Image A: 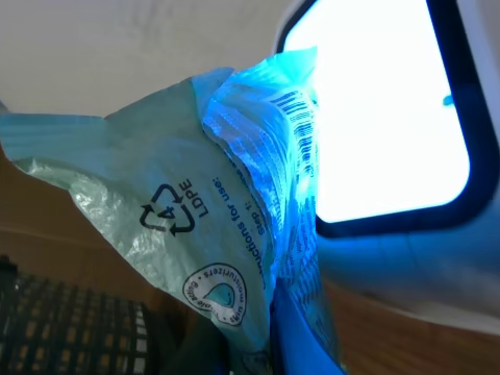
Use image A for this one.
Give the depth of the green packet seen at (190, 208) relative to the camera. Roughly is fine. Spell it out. Seven centimetres
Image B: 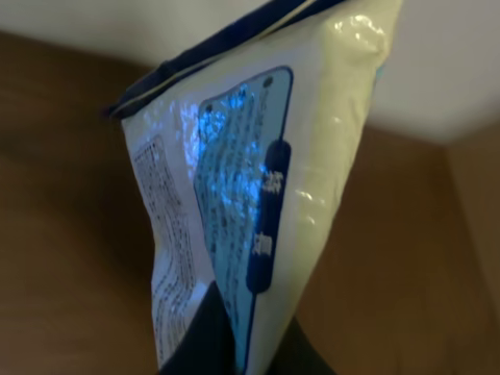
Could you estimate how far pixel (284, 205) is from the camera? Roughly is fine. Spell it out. Seven centimetres
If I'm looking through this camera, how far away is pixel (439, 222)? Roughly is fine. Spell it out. Fifty-five centimetres
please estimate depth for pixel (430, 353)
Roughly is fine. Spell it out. Forty-four centimetres
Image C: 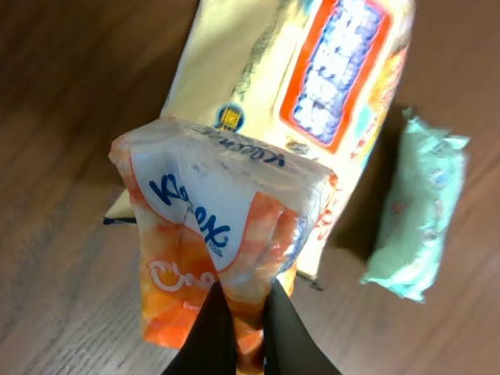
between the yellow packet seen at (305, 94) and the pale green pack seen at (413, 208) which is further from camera The pale green pack
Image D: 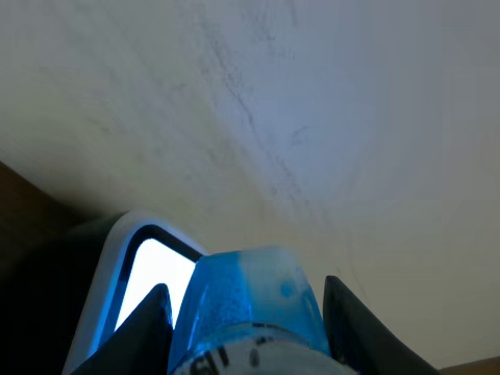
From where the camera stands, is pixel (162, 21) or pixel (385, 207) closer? Pixel (162, 21)
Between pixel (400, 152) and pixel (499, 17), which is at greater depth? Pixel (400, 152)
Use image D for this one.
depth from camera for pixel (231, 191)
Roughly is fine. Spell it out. Twenty-four centimetres
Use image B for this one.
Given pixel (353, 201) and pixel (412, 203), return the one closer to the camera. Pixel (353, 201)
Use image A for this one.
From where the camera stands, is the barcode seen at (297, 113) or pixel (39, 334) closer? The barcode seen at (297, 113)
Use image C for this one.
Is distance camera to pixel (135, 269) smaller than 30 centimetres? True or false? True
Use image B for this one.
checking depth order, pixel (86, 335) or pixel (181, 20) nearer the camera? Pixel (86, 335)
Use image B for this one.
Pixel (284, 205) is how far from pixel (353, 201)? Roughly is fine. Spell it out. Forty-one centimetres
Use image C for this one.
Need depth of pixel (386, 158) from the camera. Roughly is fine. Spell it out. Twenty-five centimetres
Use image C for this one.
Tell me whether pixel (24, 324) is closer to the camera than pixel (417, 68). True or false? True
